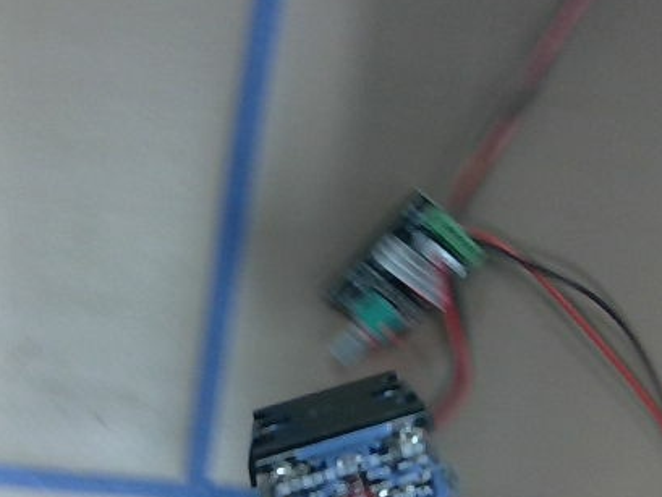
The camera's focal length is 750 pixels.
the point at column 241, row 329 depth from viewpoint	11.9in
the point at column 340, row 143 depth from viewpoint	11.6in
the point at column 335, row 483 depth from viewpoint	5.6in
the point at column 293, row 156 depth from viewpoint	11.5in
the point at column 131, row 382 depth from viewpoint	11.9in
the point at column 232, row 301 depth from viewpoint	11.8in
